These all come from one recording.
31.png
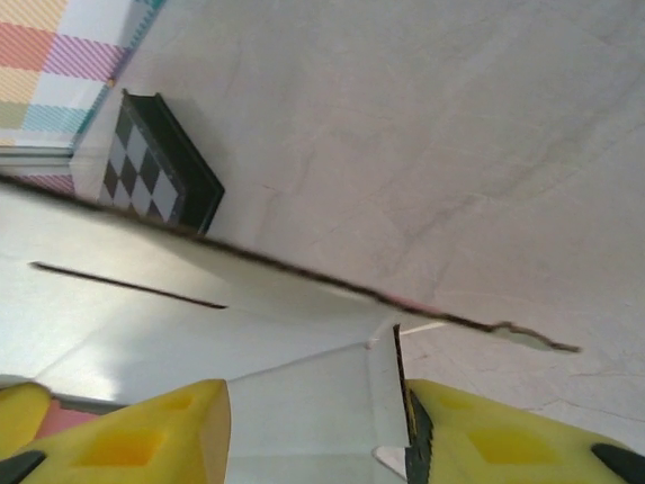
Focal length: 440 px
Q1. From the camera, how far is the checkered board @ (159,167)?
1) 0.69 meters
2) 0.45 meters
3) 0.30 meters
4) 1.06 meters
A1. 2) 0.45 meters

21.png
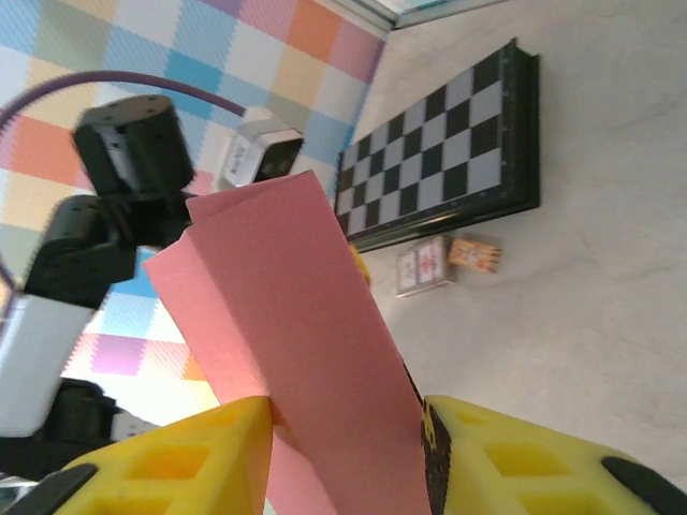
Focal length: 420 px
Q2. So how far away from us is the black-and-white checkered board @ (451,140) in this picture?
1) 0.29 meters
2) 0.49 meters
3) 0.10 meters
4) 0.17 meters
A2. 2) 0.49 meters

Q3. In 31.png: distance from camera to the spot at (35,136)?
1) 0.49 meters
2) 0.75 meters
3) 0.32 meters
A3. 2) 0.75 meters

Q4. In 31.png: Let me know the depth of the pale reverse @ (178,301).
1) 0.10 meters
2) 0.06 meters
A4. 1) 0.10 meters

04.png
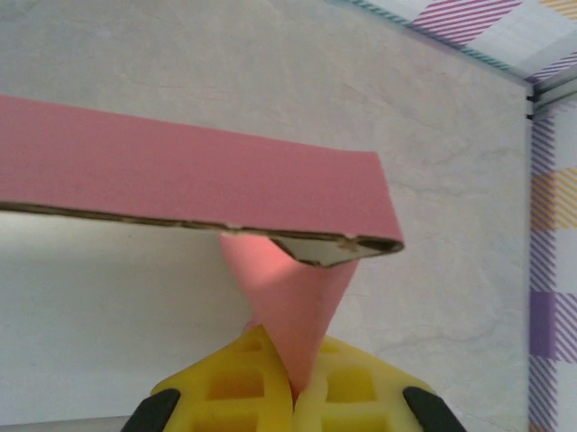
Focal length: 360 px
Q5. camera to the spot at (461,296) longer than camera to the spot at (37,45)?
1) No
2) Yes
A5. 2) Yes

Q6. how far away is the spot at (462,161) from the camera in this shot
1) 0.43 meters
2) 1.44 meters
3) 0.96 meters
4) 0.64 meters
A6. 1) 0.43 meters

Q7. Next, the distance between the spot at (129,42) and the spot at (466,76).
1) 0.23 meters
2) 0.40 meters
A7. 2) 0.40 meters

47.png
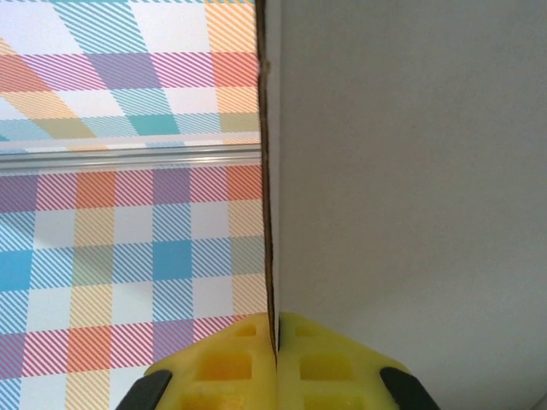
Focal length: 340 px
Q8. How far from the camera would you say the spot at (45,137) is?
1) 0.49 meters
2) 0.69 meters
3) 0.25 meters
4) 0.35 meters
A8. 2) 0.69 meters

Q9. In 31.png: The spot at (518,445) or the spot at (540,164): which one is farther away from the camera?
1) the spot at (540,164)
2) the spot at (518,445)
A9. 1) the spot at (540,164)

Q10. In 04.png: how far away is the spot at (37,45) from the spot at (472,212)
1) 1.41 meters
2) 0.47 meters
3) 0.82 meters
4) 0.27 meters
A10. 2) 0.47 meters

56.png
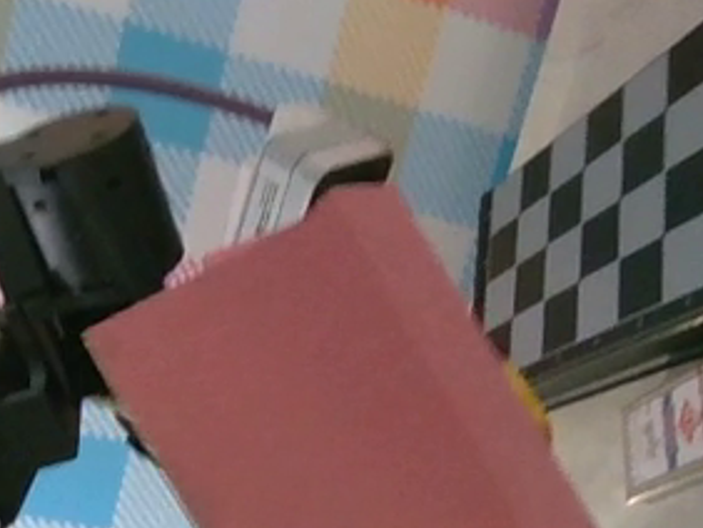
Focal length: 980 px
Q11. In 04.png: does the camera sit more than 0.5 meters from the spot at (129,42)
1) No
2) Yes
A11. 1) No

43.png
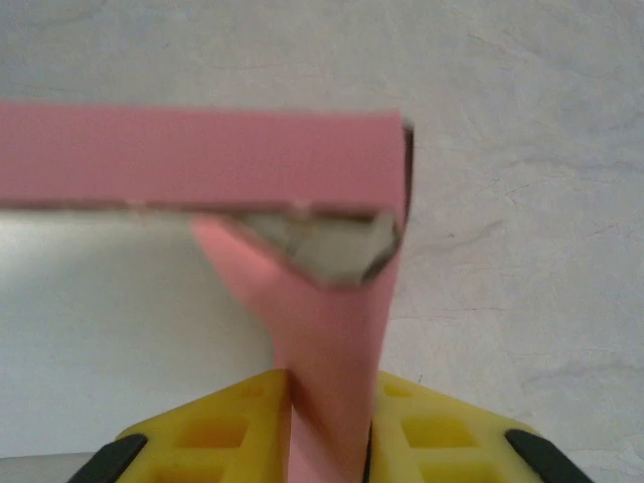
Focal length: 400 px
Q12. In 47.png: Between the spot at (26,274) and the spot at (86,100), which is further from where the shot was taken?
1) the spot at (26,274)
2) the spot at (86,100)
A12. 1) the spot at (26,274)

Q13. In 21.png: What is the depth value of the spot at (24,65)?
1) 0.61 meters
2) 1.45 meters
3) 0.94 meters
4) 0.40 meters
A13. 1) 0.61 meters

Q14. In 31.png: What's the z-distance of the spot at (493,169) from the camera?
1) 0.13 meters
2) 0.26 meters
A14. 2) 0.26 meters

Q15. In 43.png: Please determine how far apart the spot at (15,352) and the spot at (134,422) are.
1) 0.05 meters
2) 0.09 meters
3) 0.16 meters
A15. 2) 0.09 meters

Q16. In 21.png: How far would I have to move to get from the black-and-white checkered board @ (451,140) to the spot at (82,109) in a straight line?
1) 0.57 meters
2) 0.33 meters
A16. 1) 0.57 meters

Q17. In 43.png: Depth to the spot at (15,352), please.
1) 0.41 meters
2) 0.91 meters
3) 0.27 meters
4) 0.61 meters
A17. 3) 0.27 meters

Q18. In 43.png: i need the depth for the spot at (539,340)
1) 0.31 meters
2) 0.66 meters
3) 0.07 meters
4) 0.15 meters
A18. 1) 0.31 meters

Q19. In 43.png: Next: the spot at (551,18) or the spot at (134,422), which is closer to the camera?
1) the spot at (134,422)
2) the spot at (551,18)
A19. 1) the spot at (134,422)

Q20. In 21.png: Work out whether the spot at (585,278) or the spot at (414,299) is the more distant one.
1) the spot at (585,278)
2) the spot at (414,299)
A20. 2) the spot at (414,299)

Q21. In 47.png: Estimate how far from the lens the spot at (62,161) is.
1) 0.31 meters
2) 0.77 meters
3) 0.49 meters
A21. 2) 0.77 meters

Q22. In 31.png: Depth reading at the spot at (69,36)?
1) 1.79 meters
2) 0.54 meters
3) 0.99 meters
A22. 2) 0.54 meters

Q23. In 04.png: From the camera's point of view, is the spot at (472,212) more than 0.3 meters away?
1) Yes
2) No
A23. 1) Yes

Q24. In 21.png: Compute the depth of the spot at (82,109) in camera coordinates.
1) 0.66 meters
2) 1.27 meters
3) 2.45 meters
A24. 1) 0.66 meters

